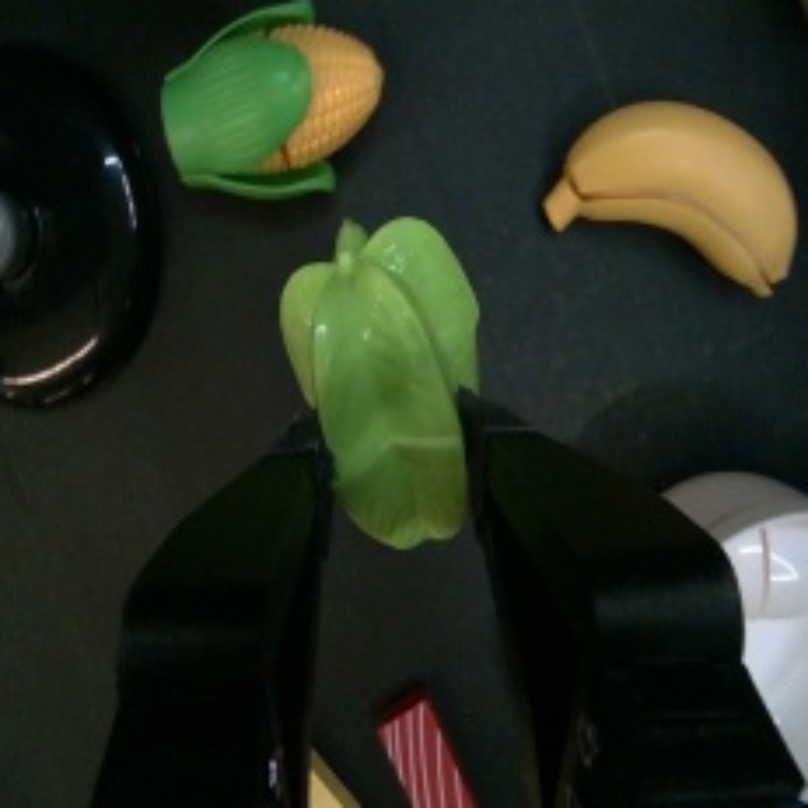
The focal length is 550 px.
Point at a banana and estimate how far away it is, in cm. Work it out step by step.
Position in the image: (683, 187)
Opposite edges: (571, 150), (794, 222)
Span in the image = sqrt((794 - 571)^2 + (222 - 150)^2) = 234 px
Physical span: about 8.4 cm
Depth = focal length * physical span / span in the image = 550 * 8.4 / 234 = 19.7 cm
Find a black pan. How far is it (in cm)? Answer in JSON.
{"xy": [22, 222], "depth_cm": 20.9}
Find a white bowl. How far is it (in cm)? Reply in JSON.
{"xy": [760, 561], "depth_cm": 19.4}
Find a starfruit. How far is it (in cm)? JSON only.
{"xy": [383, 369], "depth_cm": 12.3}
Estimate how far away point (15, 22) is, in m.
0.225
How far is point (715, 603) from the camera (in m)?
0.071
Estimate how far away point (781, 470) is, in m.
0.224
